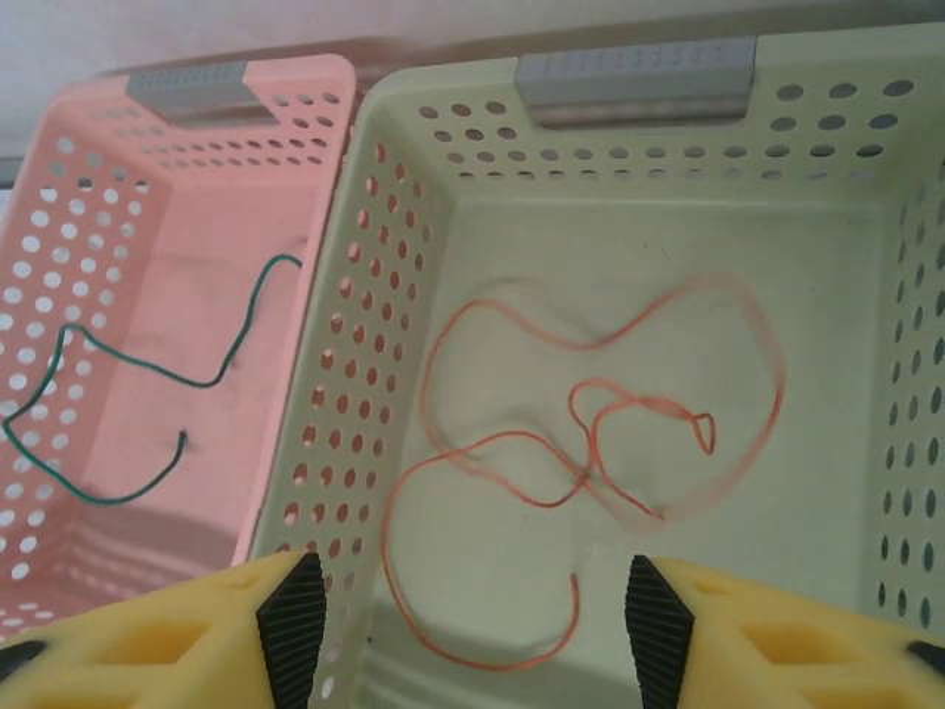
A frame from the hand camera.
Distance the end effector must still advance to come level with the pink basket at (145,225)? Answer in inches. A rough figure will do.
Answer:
About 12 inches, forward only.
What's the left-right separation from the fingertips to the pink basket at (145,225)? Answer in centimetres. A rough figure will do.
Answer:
About 21 centimetres to the left.
